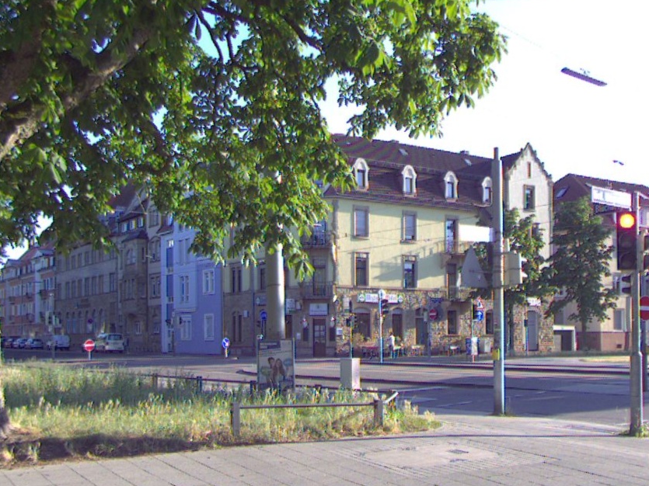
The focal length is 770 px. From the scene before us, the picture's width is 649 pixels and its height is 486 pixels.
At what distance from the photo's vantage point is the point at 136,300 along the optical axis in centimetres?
7941

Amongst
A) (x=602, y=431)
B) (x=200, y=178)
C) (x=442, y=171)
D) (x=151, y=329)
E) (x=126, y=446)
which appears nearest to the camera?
(x=126, y=446)

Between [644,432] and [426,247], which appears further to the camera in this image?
[426,247]

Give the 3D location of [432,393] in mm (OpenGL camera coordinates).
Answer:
(2541, -3417, -17841)

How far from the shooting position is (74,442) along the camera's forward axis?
305 inches

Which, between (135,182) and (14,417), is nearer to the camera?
(14,417)

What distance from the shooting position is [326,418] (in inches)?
388

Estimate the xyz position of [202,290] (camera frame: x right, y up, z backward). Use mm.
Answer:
(-11008, -4180, -68496)

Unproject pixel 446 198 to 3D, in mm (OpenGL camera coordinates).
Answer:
(9754, 3350, -62015)

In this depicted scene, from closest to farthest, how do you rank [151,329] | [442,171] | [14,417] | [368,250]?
1. [14,417]
2. [368,250]
3. [442,171]
4. [151,329]

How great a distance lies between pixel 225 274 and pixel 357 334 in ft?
47.0

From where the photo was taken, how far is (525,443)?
8.70 meters

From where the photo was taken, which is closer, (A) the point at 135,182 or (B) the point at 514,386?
(A) the point at 135,182

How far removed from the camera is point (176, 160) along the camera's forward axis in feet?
40.9

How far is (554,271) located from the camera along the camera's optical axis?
163 ft

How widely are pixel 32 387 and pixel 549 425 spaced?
9.80m

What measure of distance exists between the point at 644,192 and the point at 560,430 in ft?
252

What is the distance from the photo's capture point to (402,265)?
196 feet

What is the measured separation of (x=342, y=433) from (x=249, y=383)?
4.73m

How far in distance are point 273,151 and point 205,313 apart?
58.7 meters

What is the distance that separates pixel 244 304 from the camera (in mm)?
62166

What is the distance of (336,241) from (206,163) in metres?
44.3

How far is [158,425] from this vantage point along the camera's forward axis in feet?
27.8
